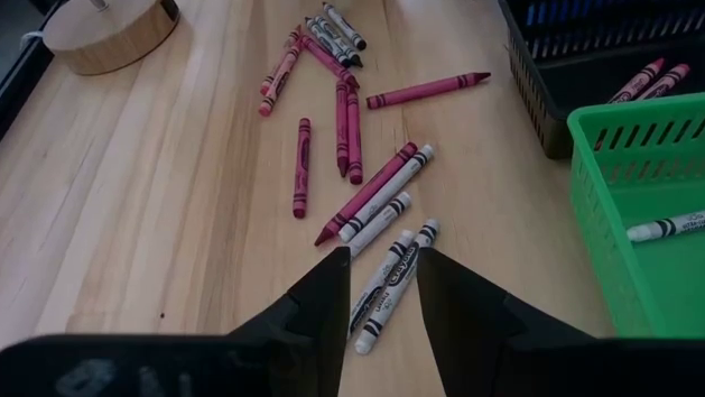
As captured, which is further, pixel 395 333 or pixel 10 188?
pixel 10 188

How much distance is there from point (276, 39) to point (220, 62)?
0.058 metres

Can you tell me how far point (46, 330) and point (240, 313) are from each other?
0.131 metres

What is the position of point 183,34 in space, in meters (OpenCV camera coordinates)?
(-0.184, -0.179, 0.395)

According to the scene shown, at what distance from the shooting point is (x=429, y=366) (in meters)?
0.173

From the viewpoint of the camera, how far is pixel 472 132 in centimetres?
24.4

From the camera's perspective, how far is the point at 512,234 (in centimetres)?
20.1

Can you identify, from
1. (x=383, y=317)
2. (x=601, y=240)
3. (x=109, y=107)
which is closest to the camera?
(x=601, y=240)

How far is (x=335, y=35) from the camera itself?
0.323m

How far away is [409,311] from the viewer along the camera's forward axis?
0.620 feet

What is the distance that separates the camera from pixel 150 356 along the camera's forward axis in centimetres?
3.5

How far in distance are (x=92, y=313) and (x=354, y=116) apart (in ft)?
0.708

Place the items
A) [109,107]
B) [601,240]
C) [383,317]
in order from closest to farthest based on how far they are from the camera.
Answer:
[601,240] → [383,317] → [109,107]

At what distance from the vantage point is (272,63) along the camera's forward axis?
33.1 cm

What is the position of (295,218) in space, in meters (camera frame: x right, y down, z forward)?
(-0.037, 0.013, 0.235)

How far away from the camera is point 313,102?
291 millimetres

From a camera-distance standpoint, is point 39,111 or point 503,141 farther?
point 39,111

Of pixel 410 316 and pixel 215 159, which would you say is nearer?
pixel 410 316

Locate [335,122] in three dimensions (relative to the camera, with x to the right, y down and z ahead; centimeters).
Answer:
(-1.3, -5.7, 27.4)

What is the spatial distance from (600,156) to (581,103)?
0.235 feet

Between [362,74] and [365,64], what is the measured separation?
1.2 cm

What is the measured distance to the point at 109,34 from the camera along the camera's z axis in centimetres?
36.1

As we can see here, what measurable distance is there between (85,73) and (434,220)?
39.9cm
